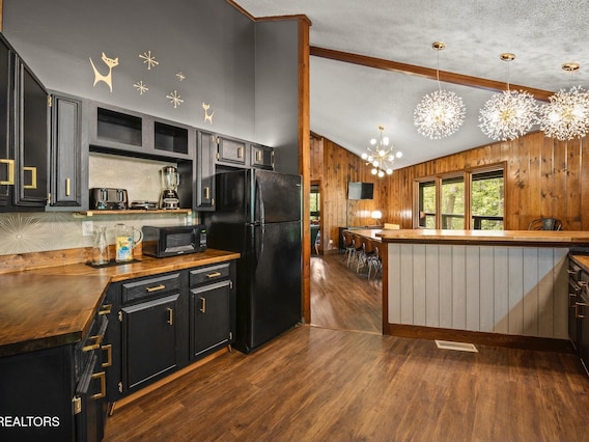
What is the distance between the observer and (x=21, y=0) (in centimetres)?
207

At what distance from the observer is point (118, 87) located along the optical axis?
2.59 meters

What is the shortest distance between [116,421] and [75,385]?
1.01 meters

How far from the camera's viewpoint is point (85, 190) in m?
2.14

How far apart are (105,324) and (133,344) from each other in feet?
1.30

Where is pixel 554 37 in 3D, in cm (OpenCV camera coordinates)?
(239, -168, 280)

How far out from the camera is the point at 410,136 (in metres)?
6.62

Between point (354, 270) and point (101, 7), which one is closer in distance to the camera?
point (101, 7)

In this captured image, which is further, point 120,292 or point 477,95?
point 477,95

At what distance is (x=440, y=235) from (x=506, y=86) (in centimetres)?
241

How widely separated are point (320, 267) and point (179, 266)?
5.06m

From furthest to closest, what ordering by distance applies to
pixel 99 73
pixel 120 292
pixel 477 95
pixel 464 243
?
pixel 477 95
pixel 464 243
pixel 99 73
pixel 120 292

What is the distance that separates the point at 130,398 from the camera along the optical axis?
2.06 metres

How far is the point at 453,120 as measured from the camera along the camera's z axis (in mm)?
3623

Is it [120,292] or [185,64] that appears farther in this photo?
[185,64]

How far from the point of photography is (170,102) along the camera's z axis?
2.98m

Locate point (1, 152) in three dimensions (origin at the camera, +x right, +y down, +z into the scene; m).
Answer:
(-1.32, -0.31, 1.40)

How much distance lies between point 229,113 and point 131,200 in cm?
153

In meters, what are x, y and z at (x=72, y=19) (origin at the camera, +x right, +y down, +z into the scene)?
(-1.66, -1.50, 2.31)

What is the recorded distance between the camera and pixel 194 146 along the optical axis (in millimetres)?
2830

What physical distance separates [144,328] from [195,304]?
0.42m

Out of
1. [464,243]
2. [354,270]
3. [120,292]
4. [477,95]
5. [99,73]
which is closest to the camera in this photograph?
[120,292]

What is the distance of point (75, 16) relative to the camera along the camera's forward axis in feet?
7.65
